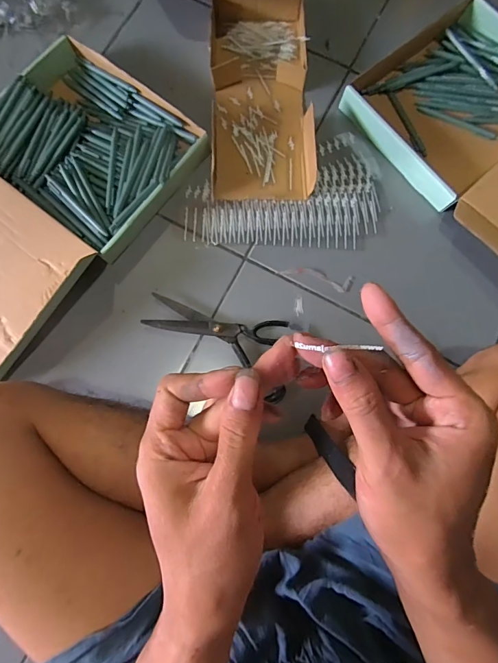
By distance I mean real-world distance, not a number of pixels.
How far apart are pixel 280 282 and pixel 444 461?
436mm

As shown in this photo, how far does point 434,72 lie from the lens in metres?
0.655

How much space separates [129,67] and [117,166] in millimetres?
215

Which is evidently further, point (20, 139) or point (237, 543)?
point (20, 139)

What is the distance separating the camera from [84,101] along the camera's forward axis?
2.052 feet

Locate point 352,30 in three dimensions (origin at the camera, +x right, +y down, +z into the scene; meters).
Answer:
(0.185, -0.541, 0.672)

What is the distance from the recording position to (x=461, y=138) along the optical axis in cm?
66.4

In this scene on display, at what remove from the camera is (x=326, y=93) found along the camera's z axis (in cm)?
66.3

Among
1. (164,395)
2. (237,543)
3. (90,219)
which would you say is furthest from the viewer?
(90,219)

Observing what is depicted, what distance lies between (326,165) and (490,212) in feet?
0.843

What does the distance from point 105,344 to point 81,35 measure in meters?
0.563

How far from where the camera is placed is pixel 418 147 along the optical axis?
656mm

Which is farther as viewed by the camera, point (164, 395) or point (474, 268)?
point (474, 268)

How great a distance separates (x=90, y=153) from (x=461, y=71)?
638 millimetres

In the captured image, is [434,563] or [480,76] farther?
[480,76]

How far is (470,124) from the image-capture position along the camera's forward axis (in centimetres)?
65.7

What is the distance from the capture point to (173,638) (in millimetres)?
207

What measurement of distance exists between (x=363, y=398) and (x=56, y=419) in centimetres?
32.9

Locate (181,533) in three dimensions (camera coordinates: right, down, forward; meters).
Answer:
(-0.034, 0.099, 0.199)

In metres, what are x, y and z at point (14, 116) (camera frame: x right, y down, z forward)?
(-0.367, -0.336, 0.572)

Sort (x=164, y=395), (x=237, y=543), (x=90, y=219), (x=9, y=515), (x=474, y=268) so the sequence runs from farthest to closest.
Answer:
(x=474, y=268)
(x=90, y=219)
(x=9, y=515)
(x=164, y=395)
(x=237, y=543)

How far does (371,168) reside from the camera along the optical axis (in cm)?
64.6

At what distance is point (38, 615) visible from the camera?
14.37 inches
